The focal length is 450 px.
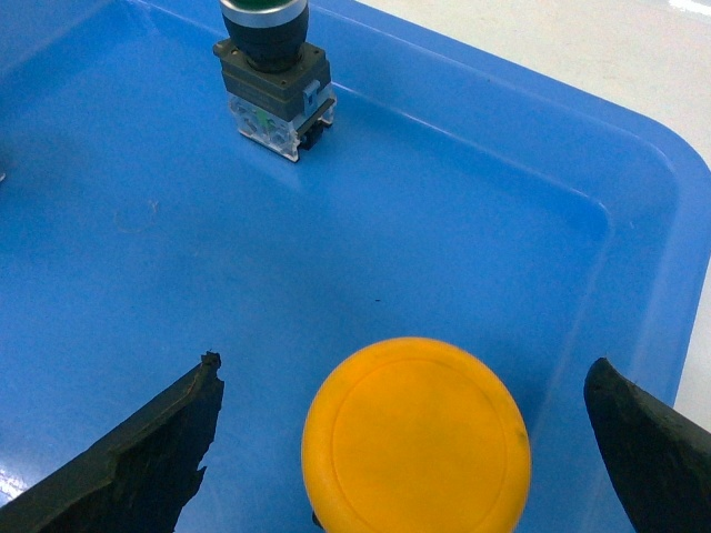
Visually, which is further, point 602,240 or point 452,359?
point 602,240

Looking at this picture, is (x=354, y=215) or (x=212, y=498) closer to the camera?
(x=212, y=498)

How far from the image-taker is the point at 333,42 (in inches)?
7.95

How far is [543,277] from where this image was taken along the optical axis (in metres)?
0.173

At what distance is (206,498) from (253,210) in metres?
0.106

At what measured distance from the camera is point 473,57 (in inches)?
7.25

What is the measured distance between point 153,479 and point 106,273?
0.119 metres

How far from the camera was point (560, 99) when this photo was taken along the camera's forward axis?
0.174 metres

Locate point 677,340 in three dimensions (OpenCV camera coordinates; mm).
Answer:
(95, 18, 133)

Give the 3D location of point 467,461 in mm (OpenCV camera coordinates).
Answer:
(18, 30, 73)

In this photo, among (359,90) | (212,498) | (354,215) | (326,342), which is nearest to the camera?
(212,498)

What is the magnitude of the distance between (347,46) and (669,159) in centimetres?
13.9

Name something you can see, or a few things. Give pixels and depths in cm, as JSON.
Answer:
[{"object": "yellow button", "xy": [414, 434], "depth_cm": 7.5}]

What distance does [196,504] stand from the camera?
0.136 meters

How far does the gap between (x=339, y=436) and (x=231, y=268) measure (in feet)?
0.366

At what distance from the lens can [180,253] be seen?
6.84 inches

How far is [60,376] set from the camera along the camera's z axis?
15.2cm

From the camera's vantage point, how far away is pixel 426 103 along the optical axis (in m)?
0.199
